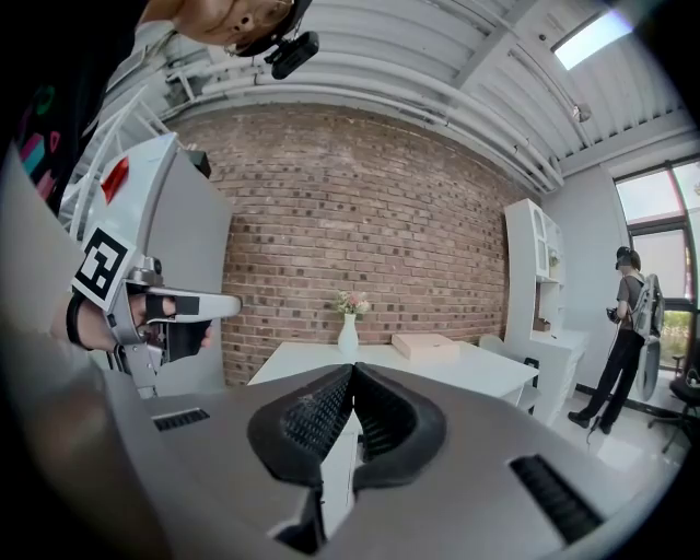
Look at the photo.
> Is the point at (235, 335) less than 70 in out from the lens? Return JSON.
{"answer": true}
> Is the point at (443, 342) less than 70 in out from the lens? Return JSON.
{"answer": true}
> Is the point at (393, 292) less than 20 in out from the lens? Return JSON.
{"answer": false}
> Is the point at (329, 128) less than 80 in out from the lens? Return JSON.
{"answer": true}
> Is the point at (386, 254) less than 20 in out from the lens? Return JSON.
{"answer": false}
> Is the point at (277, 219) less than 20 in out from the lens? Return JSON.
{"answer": false}
